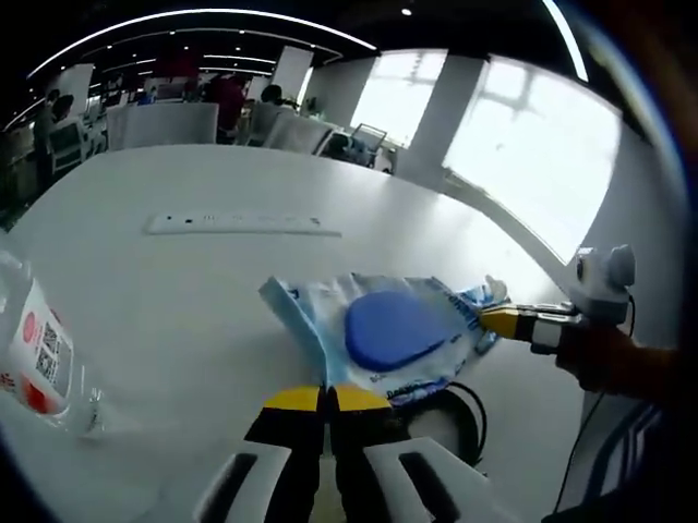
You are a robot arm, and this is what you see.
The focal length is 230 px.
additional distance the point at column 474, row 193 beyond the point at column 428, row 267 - 173.6 cm
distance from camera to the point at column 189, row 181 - 37.9 cm
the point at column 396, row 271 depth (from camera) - 32.4 cm
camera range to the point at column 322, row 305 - 17.8 cm
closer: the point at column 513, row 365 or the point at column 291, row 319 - The point at column 291, row 319
